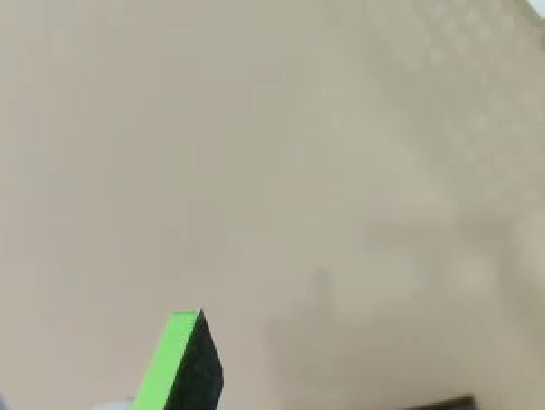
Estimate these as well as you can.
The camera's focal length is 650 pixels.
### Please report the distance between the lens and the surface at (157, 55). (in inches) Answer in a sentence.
The surface at (157, 55) sits 16.0 inches from the camera.

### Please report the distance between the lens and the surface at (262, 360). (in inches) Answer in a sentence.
The surface at (262, 360) sits 14.6 inches from the camera.

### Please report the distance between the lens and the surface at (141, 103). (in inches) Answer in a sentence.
The surface at (141, 103) sits 16.0 inches from the camera.

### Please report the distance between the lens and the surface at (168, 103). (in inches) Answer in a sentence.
The surface at (168, 103) sits 15.8 inches from the camera.

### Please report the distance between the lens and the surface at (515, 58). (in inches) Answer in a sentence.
The surface at (515, 58) sits 13.6 inches from the camera.

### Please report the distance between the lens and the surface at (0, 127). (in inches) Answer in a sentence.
The surface at (0, 127) sits 17.3 inches from the camera.

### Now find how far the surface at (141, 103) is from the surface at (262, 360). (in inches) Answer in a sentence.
As the crow flies, the surface at (262, 360) to the surface at (141, 103) is 6.9 inches.

